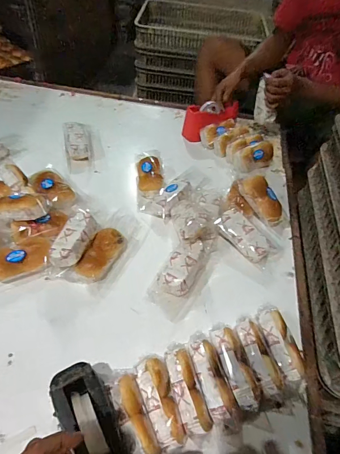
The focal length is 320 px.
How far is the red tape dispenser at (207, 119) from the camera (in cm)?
111.1
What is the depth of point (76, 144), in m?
0.967
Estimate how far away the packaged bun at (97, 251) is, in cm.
72.4
